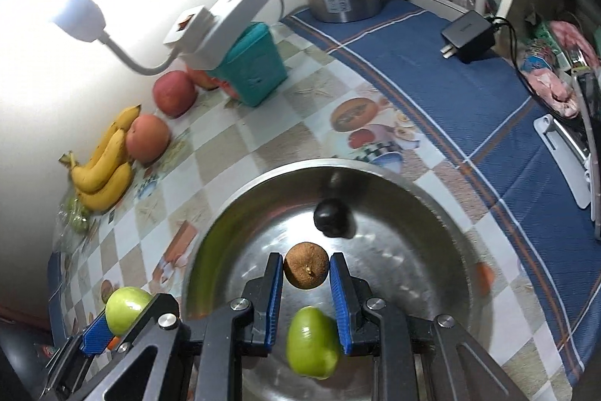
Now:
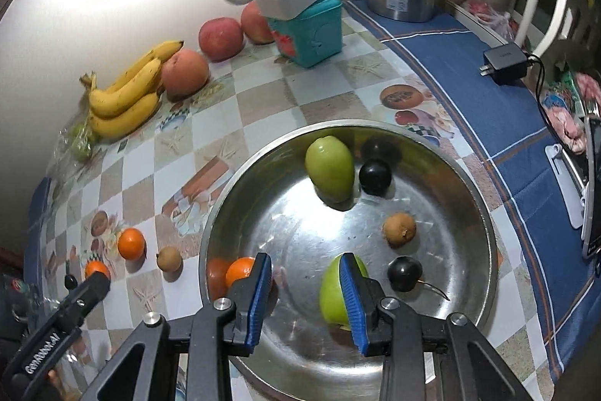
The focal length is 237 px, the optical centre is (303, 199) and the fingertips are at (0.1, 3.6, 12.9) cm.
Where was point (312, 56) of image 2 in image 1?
[255, 94]
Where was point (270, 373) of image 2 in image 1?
out of view
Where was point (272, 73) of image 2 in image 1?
[225, 120]
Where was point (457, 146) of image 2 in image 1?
[425, 156]
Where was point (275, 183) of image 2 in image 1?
[237, 240]
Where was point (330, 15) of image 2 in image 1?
[260, 46]
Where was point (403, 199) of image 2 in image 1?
[366, 236]
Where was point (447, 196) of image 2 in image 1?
[413, 225]
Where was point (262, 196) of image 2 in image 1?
[228, 255]
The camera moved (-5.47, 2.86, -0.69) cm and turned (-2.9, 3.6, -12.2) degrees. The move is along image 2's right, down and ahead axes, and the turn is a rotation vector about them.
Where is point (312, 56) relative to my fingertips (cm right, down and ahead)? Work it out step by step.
In image 1: (255, 94)
Lens distortion: too large to triangulate
Depth ≈ 25.7 cm
Right of the camera ≈ 1.2 cm
Down from the camera ≈ -17.8 cm
From the fingertips = (right, down, depth) - fingertips = (1.2, -17.8, 25.7) - (0.1, 3.6, 12.9) = (1.1, -21.4, 12.8) cm
Between the fingers? no
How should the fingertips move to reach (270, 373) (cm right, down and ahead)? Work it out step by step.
In image 1: out of view, so can't triangulate
Depth ≈ 14.1 cm
Right of the camera ≈ -2.5 cm
Down from the camera ≈ 13.0 cm
From the fingertips = (right, down, depth) - fingertips = (-2.5, 13.0, 14.1) - (0.1, 3.6, 12.9) = (-2.6, 9.4, 1.2) cm
Between the fingers? no
